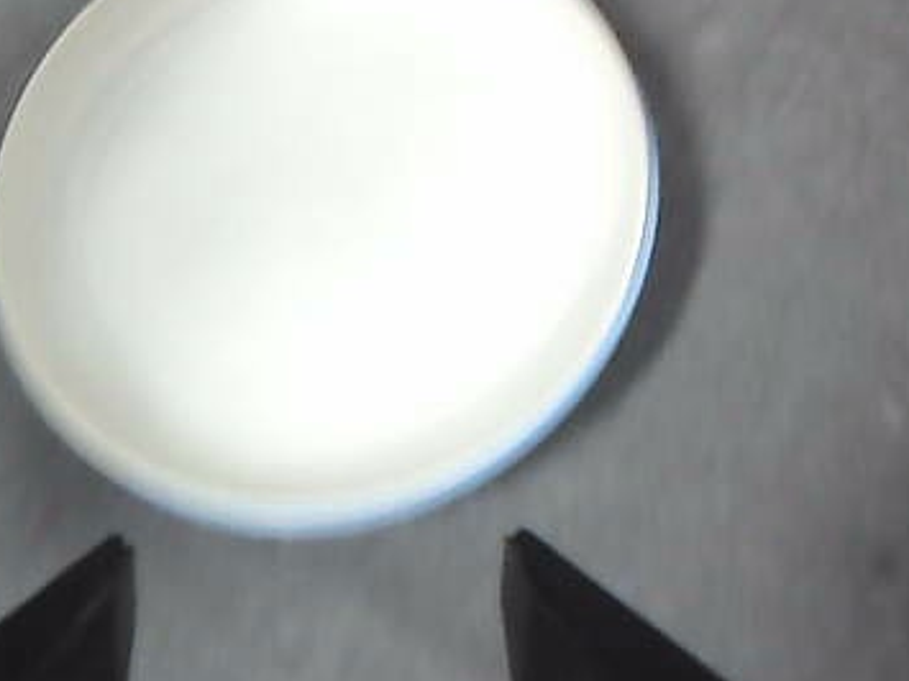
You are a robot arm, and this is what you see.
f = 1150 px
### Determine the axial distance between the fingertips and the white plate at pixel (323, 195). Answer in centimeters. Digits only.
25.3

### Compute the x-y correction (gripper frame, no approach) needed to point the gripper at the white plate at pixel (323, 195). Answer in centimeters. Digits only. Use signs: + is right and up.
(0.3, -3.2)

